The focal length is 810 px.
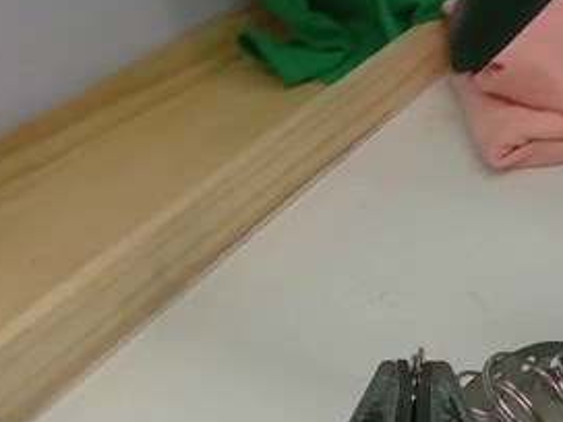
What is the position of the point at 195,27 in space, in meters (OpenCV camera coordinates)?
(-0.079, -0.177, 0.830)

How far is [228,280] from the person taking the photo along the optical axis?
54.1cm

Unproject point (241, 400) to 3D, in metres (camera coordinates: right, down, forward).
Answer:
(-0.021, 0.103, 0.443)

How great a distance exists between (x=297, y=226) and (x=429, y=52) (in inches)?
9.51

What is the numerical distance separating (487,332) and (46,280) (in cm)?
30.4

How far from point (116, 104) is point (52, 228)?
16.3 cm

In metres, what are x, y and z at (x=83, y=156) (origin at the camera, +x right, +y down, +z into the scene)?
(-0.163, -0.045, 0.728)

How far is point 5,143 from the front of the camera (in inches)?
27.01

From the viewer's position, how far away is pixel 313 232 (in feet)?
1.86

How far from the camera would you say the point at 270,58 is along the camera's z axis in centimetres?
78.4

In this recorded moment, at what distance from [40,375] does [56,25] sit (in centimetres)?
36.2

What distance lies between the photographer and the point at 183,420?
439 mm

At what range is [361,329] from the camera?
0.47m

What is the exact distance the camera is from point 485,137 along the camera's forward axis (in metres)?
0.60

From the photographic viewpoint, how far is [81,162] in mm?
720

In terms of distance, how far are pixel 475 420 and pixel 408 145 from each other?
0.55 metres

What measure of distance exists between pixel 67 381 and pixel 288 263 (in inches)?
6.08

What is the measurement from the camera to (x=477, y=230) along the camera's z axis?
0.53m
